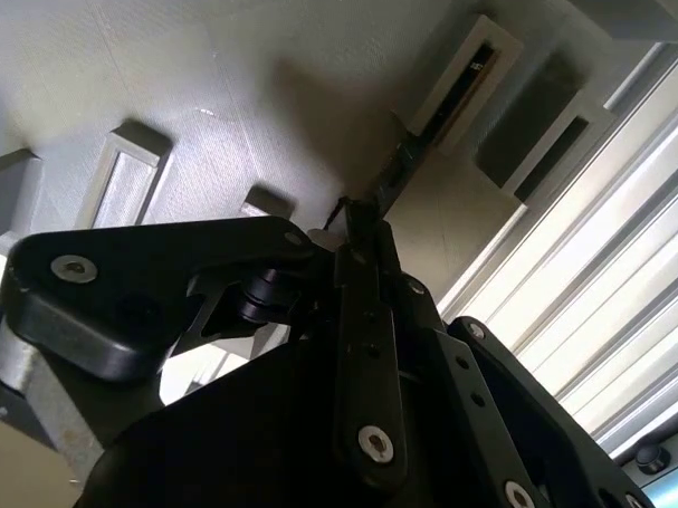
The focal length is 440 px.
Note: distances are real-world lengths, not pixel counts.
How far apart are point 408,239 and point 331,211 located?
0.103 ft

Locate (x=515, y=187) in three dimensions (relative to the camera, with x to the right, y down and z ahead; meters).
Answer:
(0.055, -0.021, 0.137)

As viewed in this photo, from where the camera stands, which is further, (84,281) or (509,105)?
(509,105)

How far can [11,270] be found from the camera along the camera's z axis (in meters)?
0.07

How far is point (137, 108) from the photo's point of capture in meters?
0.14

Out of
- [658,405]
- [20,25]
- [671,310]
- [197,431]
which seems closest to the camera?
[197,431]

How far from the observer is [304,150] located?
15.2cm

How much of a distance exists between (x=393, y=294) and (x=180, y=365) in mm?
131

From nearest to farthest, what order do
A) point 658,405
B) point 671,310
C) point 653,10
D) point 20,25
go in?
point 653,10 → point 20,25 → point 671,310 → point 658,405

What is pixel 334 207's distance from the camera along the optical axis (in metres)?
0.16

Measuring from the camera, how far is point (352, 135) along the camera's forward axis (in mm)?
150

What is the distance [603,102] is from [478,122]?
43mm

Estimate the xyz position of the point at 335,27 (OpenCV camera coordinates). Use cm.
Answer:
(-0.1, -6.9, 13.4)

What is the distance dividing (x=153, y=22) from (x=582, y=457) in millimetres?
157

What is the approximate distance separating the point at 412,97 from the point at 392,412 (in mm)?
108

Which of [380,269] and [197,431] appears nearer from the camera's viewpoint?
[197,431]

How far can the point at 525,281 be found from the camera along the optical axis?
188 millimetres

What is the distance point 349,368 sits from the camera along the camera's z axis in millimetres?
74

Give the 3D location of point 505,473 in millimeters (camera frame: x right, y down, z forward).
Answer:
(25, 33, 66)

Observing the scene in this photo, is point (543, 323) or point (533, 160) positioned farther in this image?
point (543, 323)

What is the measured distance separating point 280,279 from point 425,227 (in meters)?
0.08

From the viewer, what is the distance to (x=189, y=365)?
8.10 inches

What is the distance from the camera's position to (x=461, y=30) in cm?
13.5
